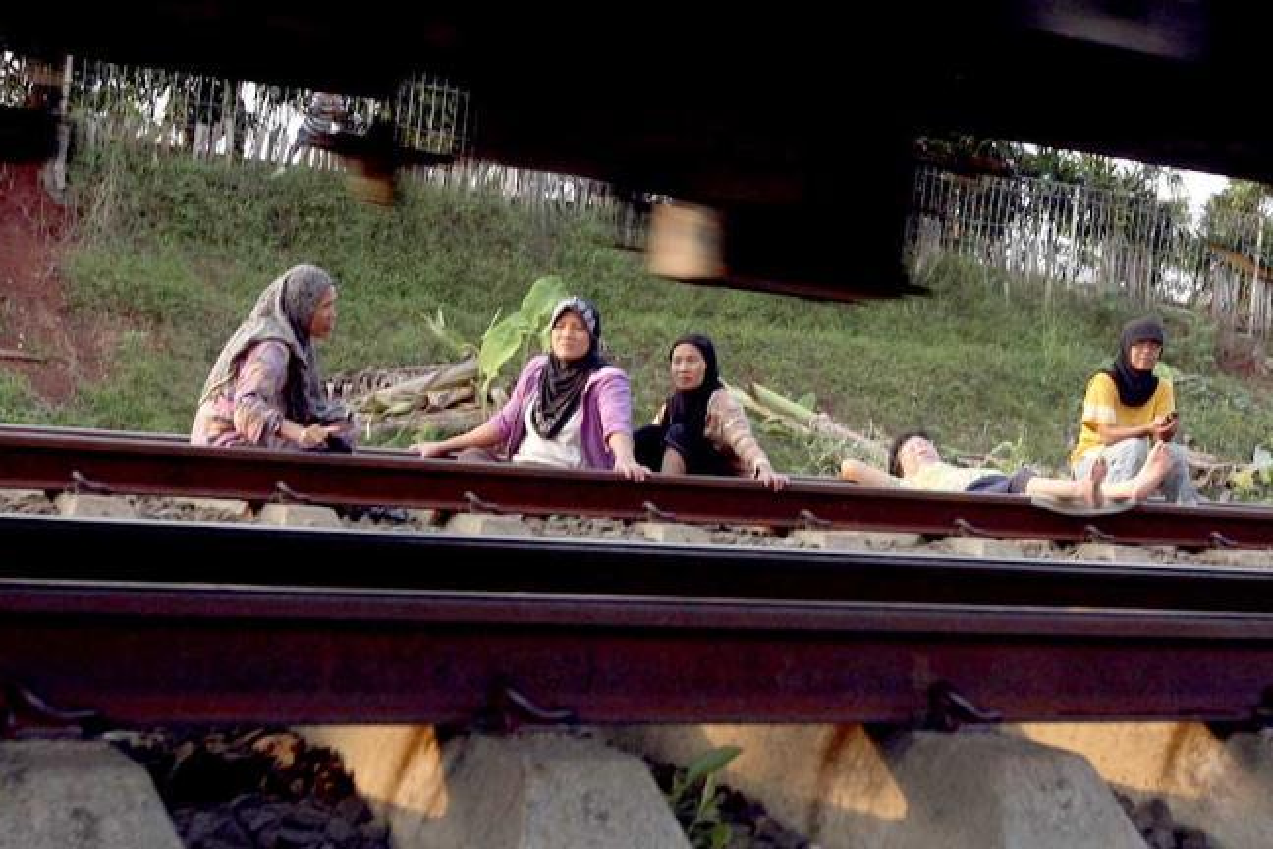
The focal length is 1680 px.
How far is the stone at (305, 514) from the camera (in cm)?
562.9
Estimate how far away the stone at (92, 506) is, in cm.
539.1
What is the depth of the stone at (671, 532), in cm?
613.7
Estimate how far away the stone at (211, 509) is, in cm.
583.2
